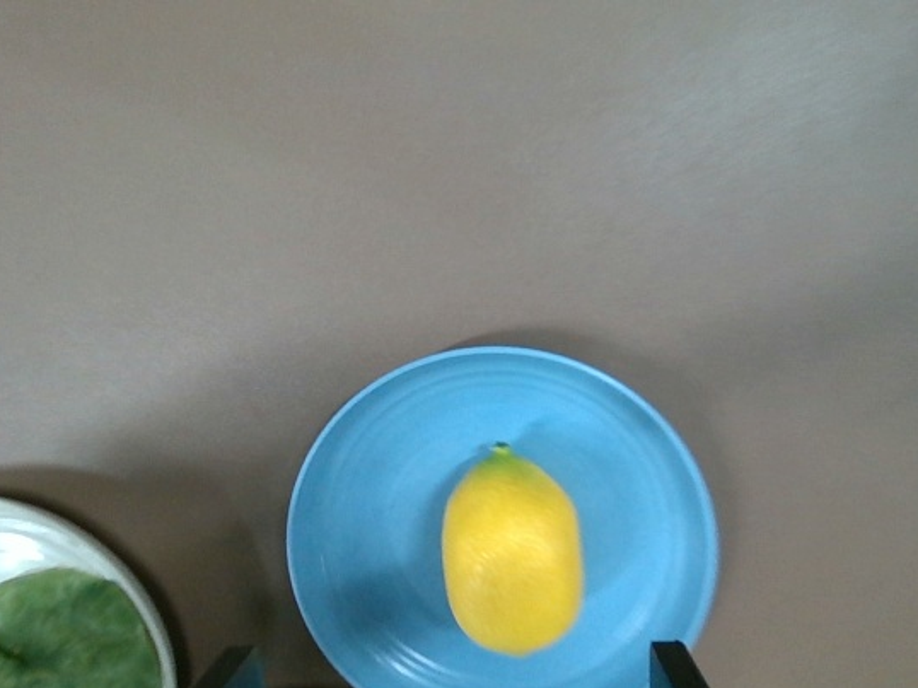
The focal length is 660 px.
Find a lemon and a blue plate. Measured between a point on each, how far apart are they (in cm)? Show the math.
Lemon: at (514, 564), depth: about 26.1 cm
Blue plate: at (388, 460), depth: about 31.2 cm
Gap across the image: about 6.9 cm
Depth gap = 31.2 - 26.1 = 5.1 cm
Straight-line distance = sqrt(gap across the image^2 + depth gap^2) = sqrt(6.9^2 + 5.1^2) = 8.6 cm
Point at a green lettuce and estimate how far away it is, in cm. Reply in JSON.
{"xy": [55, 658], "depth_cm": 32.5}
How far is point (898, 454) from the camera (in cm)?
30.6
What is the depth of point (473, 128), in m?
0.288
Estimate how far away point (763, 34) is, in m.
0.272
